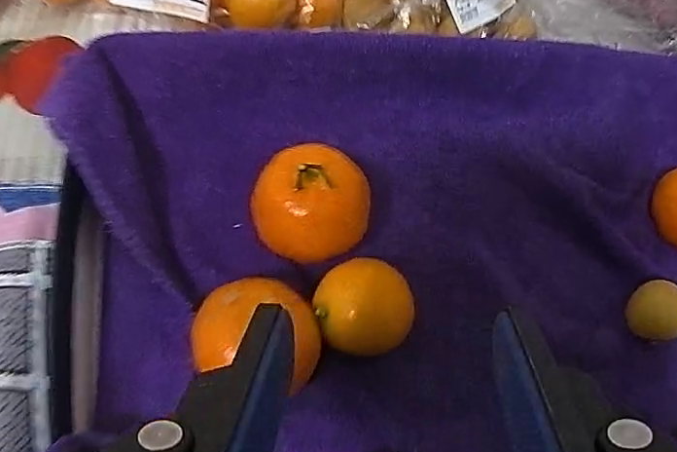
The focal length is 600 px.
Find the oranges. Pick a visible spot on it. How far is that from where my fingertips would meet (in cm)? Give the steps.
Where the fingertips would meet: pixel (391, 325), depth ≈ 13.1 cm
Oranges: pixel (309, 203), depth ≈ 20.0 cm
Forward = object depth − fingertip depth = 20.0 − 13.1 = 6.9 cm
Right of the fingertips ≈ -2.8 cm
Down from the fingertips ≈ -2.3 cm
Straight-line distance = √(forward² + right² + down²) = √(6.9² + (-2.8)² + (-2.3)²) = 7.8 cm
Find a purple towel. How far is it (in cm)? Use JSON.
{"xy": [502, 117], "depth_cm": 28.3}
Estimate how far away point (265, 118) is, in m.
0.247
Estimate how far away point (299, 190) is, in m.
0.200
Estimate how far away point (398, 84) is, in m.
0.264
